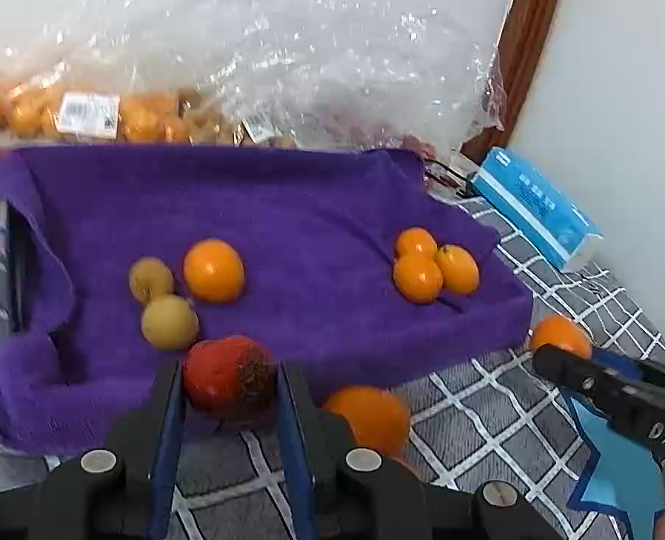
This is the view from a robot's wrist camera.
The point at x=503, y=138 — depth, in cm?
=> About 75.4 centimeters.
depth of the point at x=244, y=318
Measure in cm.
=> About 24.3 centimeters.
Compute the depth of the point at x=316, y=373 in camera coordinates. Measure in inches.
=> About 7.7 inches.
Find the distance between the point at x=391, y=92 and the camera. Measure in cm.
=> About 43.2 centimeters.
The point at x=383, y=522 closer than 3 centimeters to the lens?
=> No.
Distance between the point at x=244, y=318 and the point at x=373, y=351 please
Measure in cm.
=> About 7.4 centimeters.
